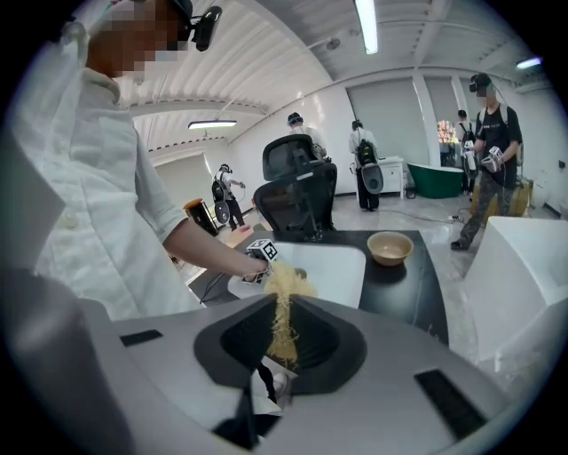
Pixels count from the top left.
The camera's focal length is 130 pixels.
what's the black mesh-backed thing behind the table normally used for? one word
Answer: Sitting
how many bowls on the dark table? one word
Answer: One
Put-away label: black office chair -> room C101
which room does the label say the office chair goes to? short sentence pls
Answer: The office chair goes to room C101.
Depth of the spot seen at (285, 299) from the viewer?
Answer: 102 millimeters
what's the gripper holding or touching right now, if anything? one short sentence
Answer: It's holding a bunch of thin, pale yellow strands.
